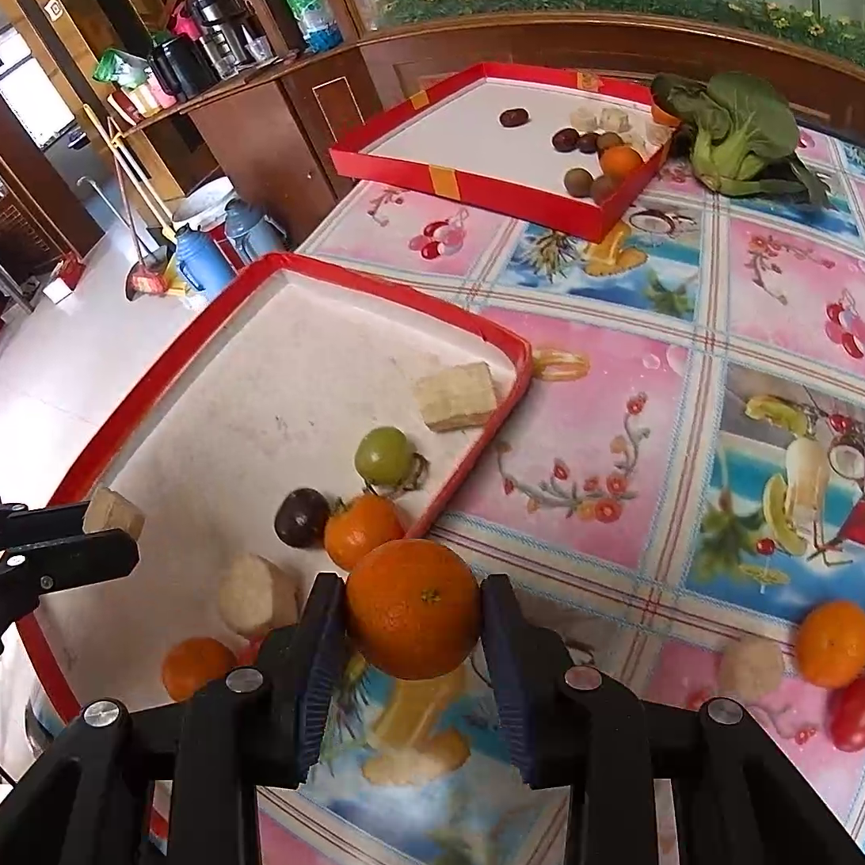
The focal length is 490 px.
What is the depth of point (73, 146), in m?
2.74
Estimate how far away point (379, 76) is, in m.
1.06
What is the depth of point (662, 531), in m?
0.19
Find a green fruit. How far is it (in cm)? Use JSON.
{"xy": [385, 455], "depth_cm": 22.0}
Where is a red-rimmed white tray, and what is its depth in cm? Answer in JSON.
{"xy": [442, 143], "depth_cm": 38.6}
